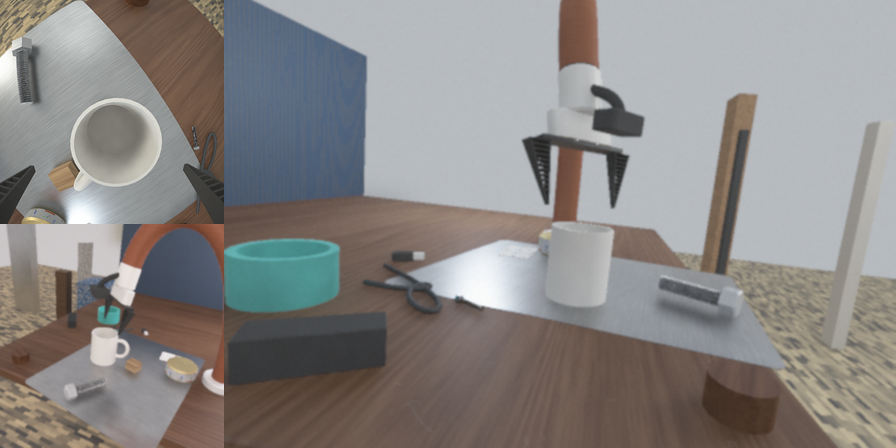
Prompt: Tell me the distance from the viewpoint to the bolt at (195,138).
Response: approx. 19.7 cm

Prompt: The mug at (114,143) is less than 9.8 cm from camera, true?
Response: no

Prompt: is the block at (64,176) closer than 7.5 cm to the camera
Response: no

Prompt: What's the camera depth reading for pixel (119,8)?
Response: approx. 19.4 cm

Prompt: Find the depth of pixel (163,37).
Response: approx. 19.8 cm

